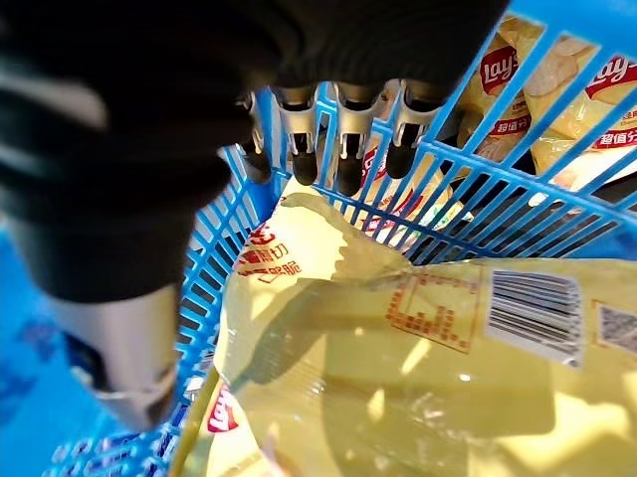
> Order the spot at (532, 352) and the spot at (529, 184) by distance to the camera: which is closest?
A: the spot at (529, 184) B: the spot at (532, 352)
B
> What's the range from the camera to the spot at (473, 376)?
A: 100 millimeters B: 68 millimeters C: 148 millimeters
A
> Compare the depth of the spot at (29, 153) and the spot at (559, 14). Which is farther?
A: the spot at (559, 14) B: the spot at (29, 153)
A
> How far away does the spot at (154, 378) sit from the point where this was shot?
A: 72 millimeters B: 121 millimeters
A
